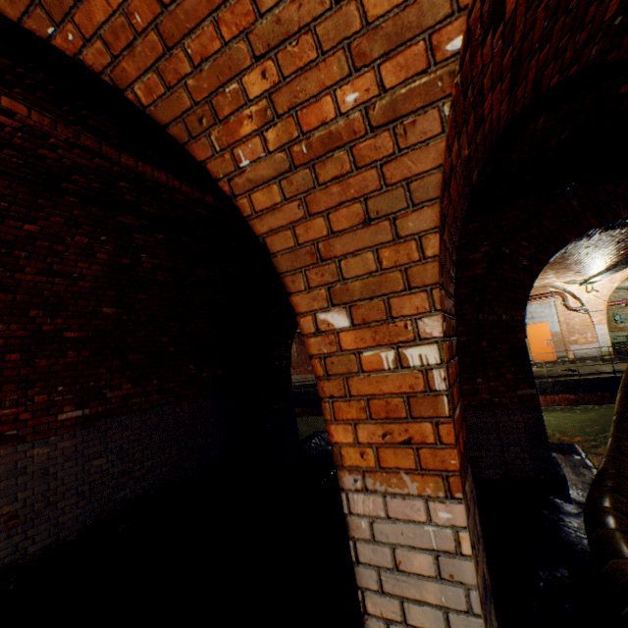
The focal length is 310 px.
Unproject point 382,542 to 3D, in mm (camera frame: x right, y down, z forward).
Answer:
(262, 875, 1204)

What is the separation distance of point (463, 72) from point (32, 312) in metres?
4.94

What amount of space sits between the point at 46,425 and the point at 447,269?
515 cm

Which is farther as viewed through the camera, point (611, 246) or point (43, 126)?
point (611, 246)

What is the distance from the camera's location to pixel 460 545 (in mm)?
1075

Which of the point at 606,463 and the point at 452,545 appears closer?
the point at 452,545

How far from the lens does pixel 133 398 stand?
5.10m

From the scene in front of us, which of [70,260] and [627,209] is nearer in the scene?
[70,260]

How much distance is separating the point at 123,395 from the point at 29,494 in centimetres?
151

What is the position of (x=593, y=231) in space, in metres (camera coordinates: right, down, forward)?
(4.34, -1.29, 4.88)

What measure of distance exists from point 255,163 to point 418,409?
115cm

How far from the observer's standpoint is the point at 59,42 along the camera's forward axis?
50.1 inches

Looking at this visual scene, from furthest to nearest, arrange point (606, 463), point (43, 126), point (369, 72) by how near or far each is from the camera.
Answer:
point (606, 463), point (43, 126), point (369, 72)

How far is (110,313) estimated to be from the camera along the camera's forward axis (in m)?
4.66

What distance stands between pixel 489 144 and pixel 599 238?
31.2 ft

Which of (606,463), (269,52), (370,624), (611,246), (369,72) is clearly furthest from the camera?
(611,246)

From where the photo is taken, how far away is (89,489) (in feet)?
14.4

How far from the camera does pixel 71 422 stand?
14.2 ft

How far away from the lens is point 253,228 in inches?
54.2

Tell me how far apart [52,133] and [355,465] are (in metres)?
3.09

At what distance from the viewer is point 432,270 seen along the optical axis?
1095 millimetres

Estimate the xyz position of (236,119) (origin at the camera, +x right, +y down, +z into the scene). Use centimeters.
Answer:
(-30, -76, 123)

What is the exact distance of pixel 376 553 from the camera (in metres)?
1.21
